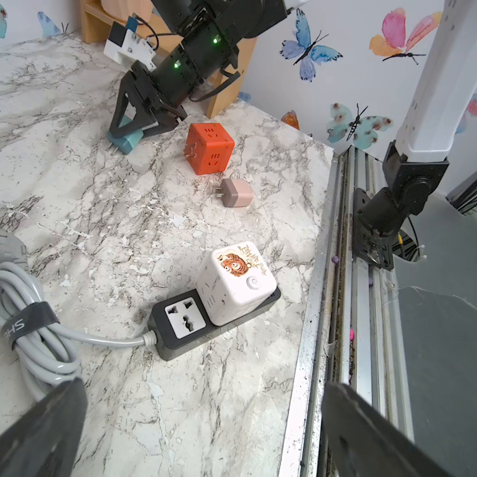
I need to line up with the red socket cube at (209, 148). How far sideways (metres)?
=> That's 0.011 metres to the right.
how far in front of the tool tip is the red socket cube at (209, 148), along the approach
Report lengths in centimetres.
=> Around 38.3 centimetres to go.
